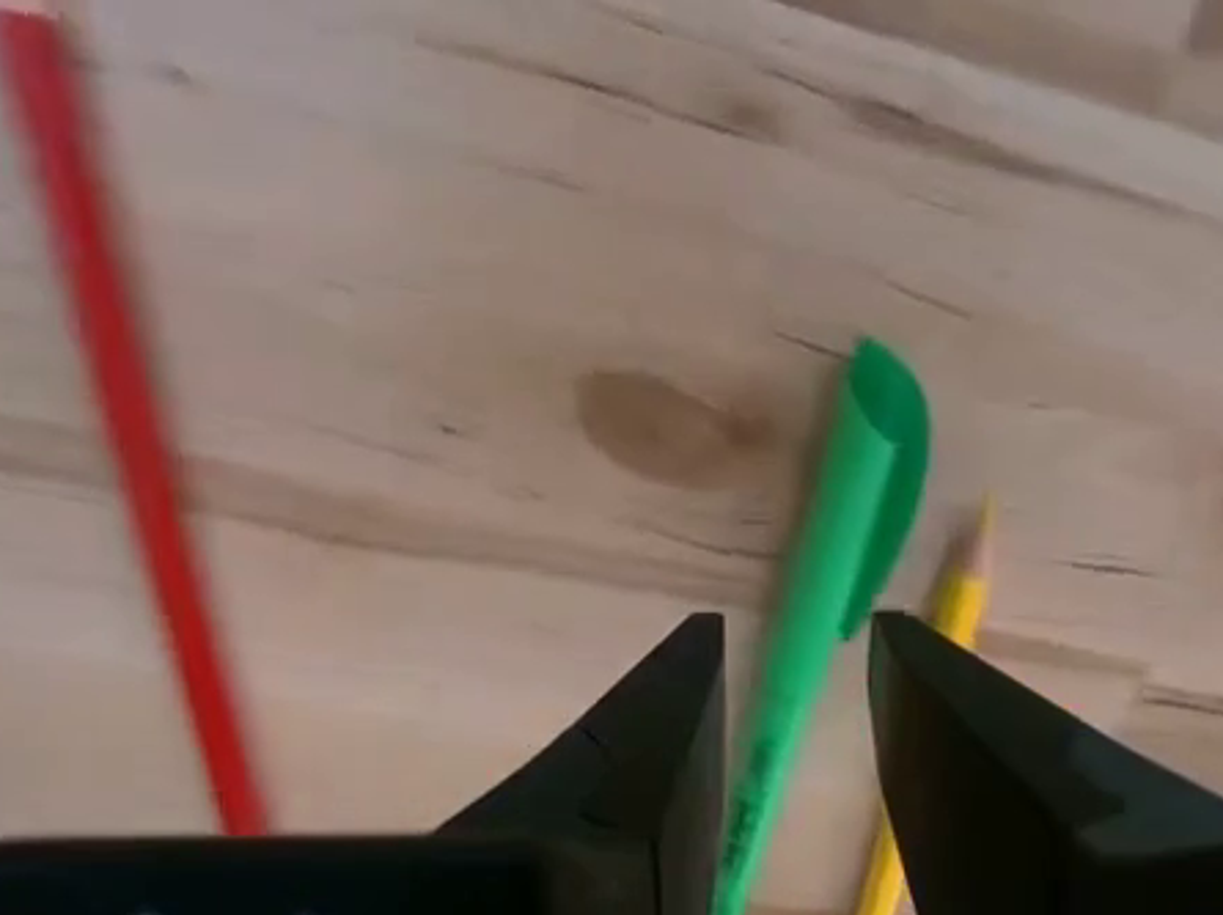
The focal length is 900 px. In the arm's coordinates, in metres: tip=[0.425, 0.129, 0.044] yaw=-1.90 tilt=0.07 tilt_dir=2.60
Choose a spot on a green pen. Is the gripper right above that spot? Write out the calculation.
Green pen: at (880, 438)
Spot straight below the gripper: (789, 495)
Error right in the picture ≈ 0.013 m
Error up in the picture ≈ 0.014 m
Picture right, in the arm's axes = (cos(yaw), sin(yaw)) = (cos(-1.90), sin(-1.90)) = (-0.323, -0.946)
Picture up, in the arm's axes = (-sin(yaw), cos(yaw)) = (0.946, -0.323)
Move = error right × picture right + error up × picture up = 0.013 × (-0.323, -0.946) + 0.014 × (0.946, -0.323) = (0.009, -0.017) m
Goal = tip + move = (0.425, 0.129) + (0.009, -0.017) = (0.434, 0.112) m
Distance to move = √(0.009² + (-0.017)²) = 0.019 m
Lined up (within 0.02 m)? 0.019 < 0.02, so yes
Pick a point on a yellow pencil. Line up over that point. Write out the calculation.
Yellow pencil: at (966, 578)
Spot straight below the gripper: (789, 495)
Error right in the picture ≈ 0.032 m
Error up in the picture ≈ -0.016 m
Picture right, in the arm's axes = (cos(yaw), sin(yaw)) = (cos(-1.90), sin(-1.90)) = (-0.323, -0.946)
Picture up, in the arm's axes = (-sin(yaw), cos(yaw)) = (0.946, -0.323)
Move = error right × picture right + error up × picture up = 0.032 × (-0.323, -0.946) + (-0.016) × (0.946, -0.323) = (-0.025, -0.025) m
Goal = tip + move = (0.425, 0.129) + (-0.025, -0.025) = (0.400, 0.104) m
Distance to move = √((-0.025)² + (-0.025)²) = 0.035 m
Lined up to begin with (within 0.02 m)? 0.035 ≥ 0.02, so no
